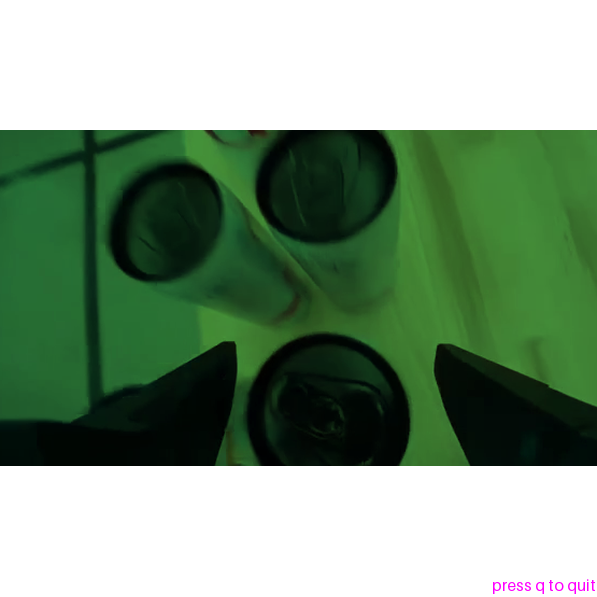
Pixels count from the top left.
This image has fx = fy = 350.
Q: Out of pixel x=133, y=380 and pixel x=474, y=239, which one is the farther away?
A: Pixel x=133, y=380
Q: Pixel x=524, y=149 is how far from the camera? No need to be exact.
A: About 40 cm
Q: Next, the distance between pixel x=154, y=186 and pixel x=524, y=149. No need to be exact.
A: About 44 cm
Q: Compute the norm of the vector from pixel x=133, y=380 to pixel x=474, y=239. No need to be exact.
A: About 142 cm
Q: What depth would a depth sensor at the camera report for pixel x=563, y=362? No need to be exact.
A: About 35 cm
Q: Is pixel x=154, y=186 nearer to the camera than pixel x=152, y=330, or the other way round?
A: Pixel x=154, y=186
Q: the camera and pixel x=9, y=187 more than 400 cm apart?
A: No
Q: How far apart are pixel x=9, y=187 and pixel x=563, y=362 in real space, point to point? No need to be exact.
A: About 240 cm
